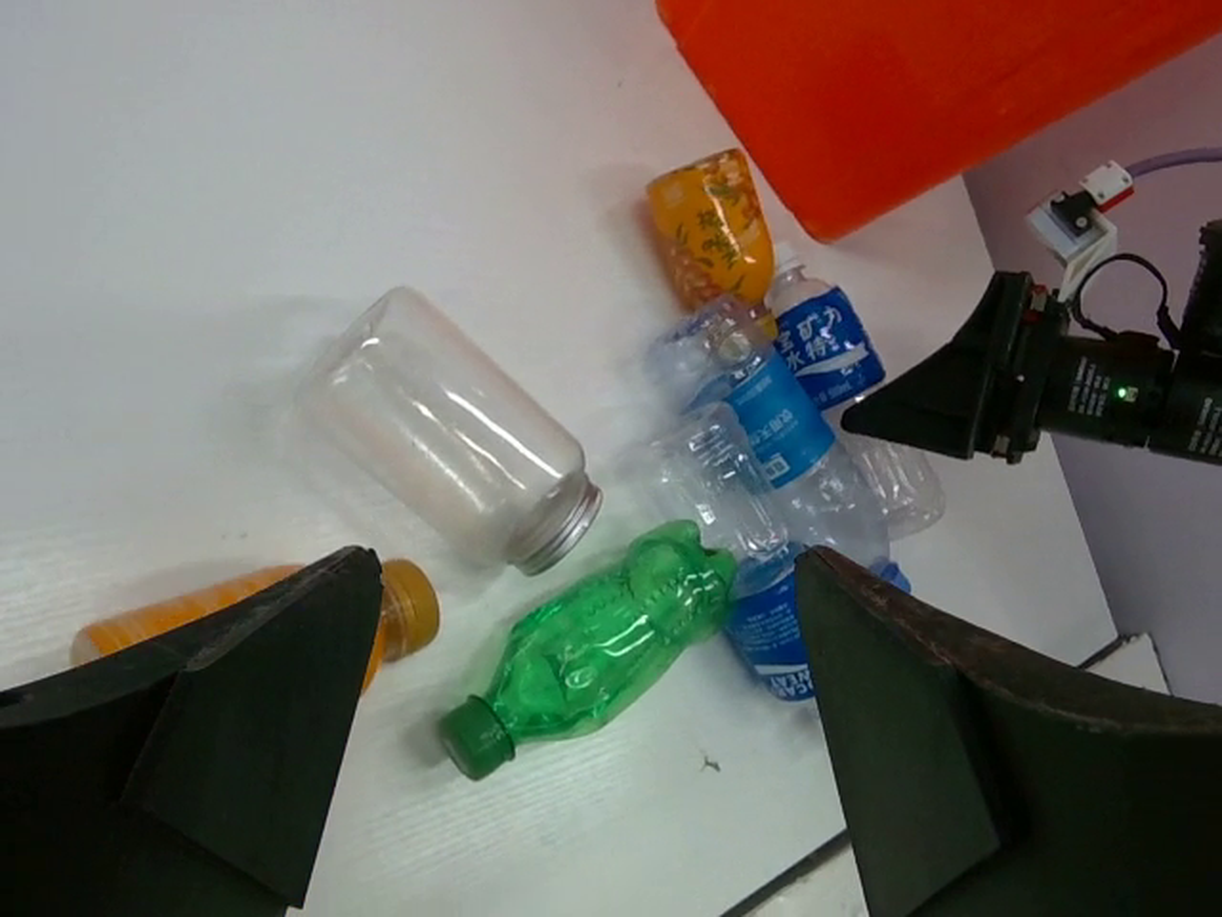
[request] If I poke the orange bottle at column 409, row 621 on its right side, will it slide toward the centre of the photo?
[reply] No
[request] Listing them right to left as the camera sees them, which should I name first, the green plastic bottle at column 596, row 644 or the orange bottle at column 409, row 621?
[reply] The green plastic bottle
